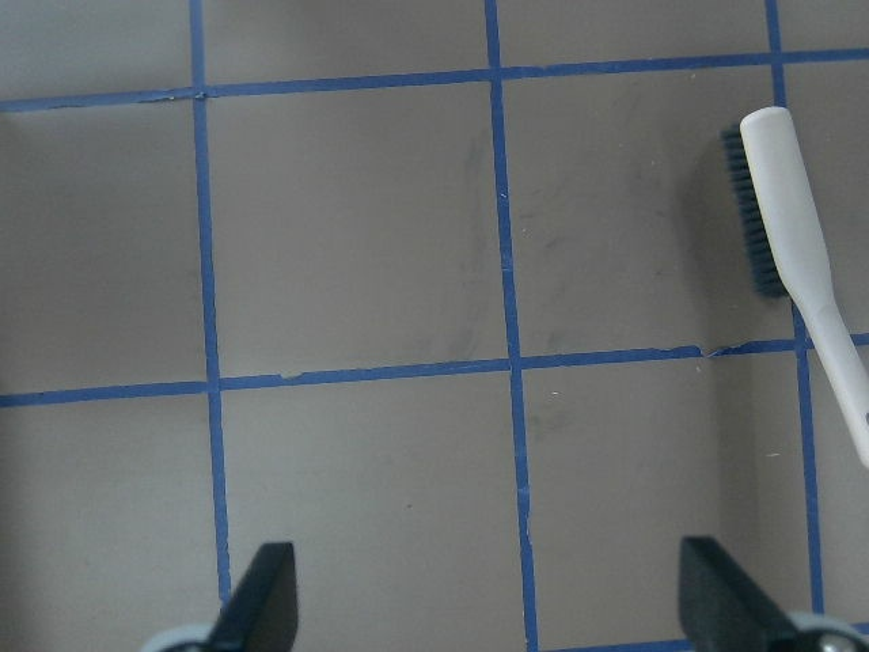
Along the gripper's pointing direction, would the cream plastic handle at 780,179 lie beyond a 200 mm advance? yes
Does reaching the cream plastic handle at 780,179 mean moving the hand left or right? right
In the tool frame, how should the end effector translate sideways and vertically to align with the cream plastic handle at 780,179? right: 242 mm / up: 138 mm
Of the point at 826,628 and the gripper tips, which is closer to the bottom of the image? the point at 826,628
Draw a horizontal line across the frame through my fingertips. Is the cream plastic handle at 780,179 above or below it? above
